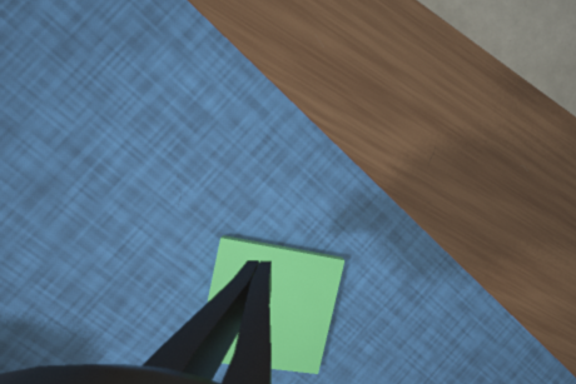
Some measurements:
Pointing the fingers straight at the tile at (x=292, y=298) calls for a shift of 0 inches right and 2 inches down.
For the fingers to line up with the spot at (x=311, y=24), the hand should shift 1 inch right.
In the gripper's frame, the spot at (x=311, y=24) sits relative to its pointing line, up or down, at 5 inches up.
Seen from the gripper's frame, the fingertips reach the spot at (x=175, y=69) by moving 2 inches left, 4 inches up and 3 inches forward.
